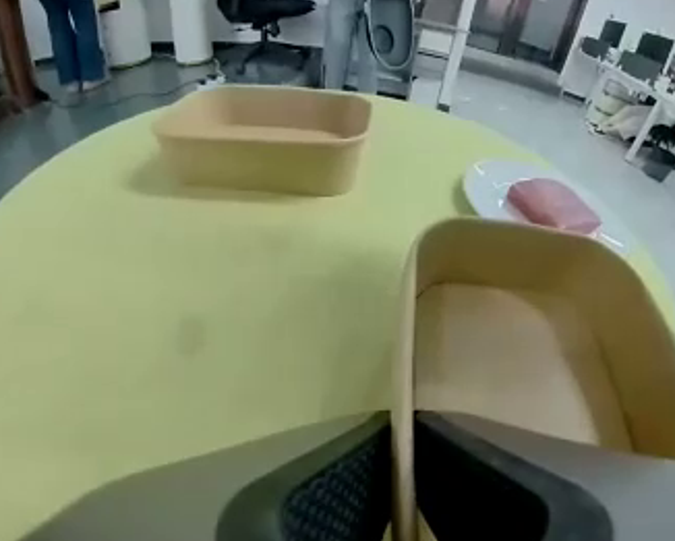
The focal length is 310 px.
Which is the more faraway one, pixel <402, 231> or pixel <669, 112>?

pixel <669, 112>

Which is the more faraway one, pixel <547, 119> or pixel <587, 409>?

pixel <547, 119>

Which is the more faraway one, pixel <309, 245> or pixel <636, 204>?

pixel <636, 204>

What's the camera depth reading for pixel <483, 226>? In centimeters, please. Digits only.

14.0

